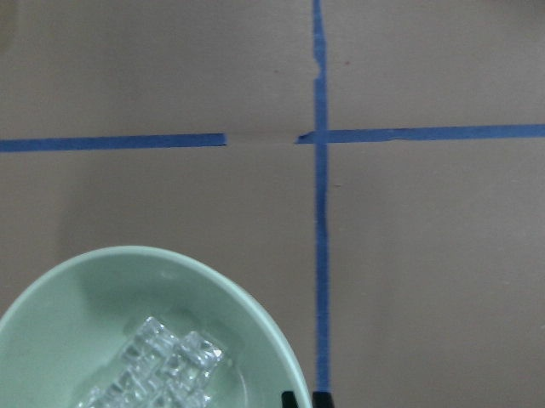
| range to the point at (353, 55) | 30.0 centimetres |
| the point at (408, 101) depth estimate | 29.8 centimetres |
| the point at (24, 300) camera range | 19.1 centimetres |
